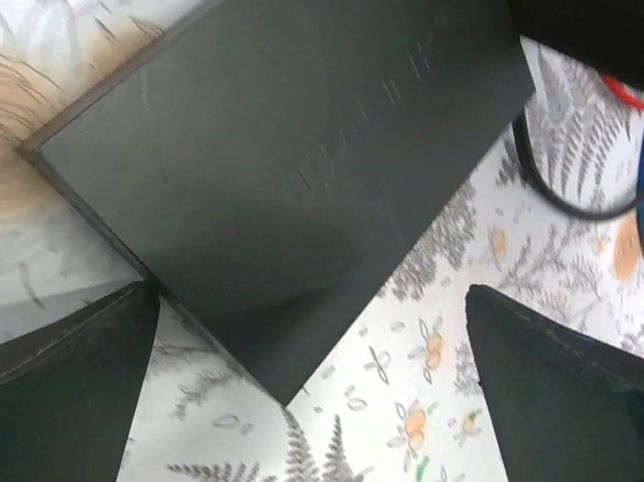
Prompt: Give me the direct distance from the point at (179, 104) to the point at (173, 241). Give it in cm. Number only.
Response: 3.3

Prompt: what depth is the point at (371, 155) at
Give it in cm. Number only.
Response: 16.3

Prompt: How far is the point at (147, 158) from me, looking through this camera, in cm? Number only.
Response: 12.2

Prompt: Which is closer to the camera if you compare the point at (173, 241) and the point at (415, 462)?
Response: point at (173, 241)

Prompt: Please estimate how far the point at (371, 155) lies from the point at (446, 50). Give it in cm. Number only.
Response: 4.8

Prompt: What's the depth of the point at (446, 50) in this frame, in cm? Number only.
Response: 17.7

Prompt: what depth is the point at (179, 104) at
Give it in cm. Number only.
Response: 12.4

